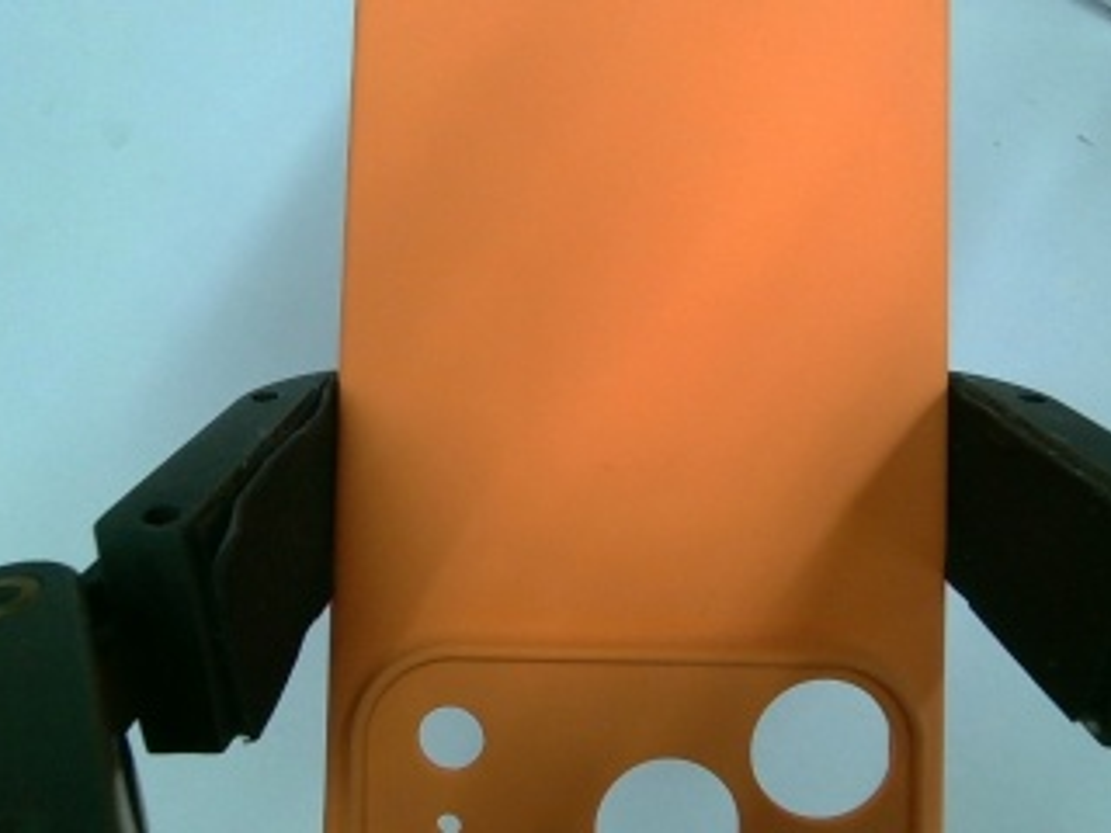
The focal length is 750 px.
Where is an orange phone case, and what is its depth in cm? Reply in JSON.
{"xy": [644, 345], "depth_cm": 8.4}
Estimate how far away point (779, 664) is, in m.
0.082
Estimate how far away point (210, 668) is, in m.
0.064
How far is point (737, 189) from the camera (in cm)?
8.4
